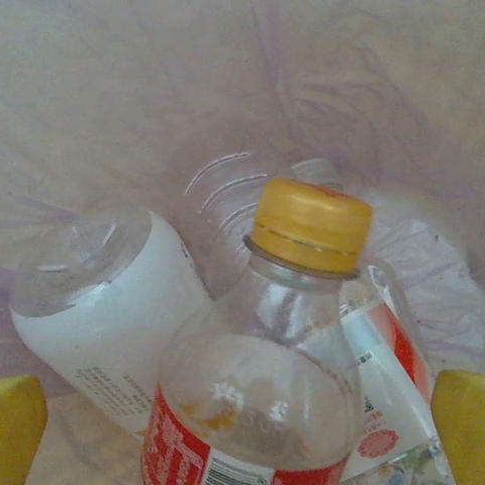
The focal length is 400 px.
Counting sideways only, which of the white bottle at (95, 298) or the orange cap at (312, 226) sits farther from the left side of the frame?
Answer:
The orange cap
Knock the orange cap at (312, 226) into the white bottle at (95, 298): which way does the white bottle at (95, 298) go on camera, left or right?
Answer:
Left
